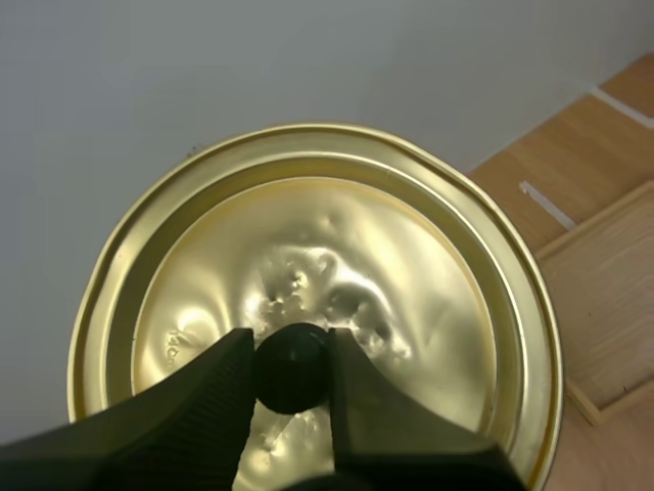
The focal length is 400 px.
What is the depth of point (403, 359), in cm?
13.6
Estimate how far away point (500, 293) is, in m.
0.132
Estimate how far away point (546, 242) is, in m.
0.460
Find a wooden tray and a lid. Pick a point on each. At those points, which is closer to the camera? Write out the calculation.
Wooden tray: pixel (598, 268), depth ≈ 42.0 cm
Lid: pixel (328, 225), depth ≈ 14.6 cm
Depths: 14.6 < 42.0
Closer: lid
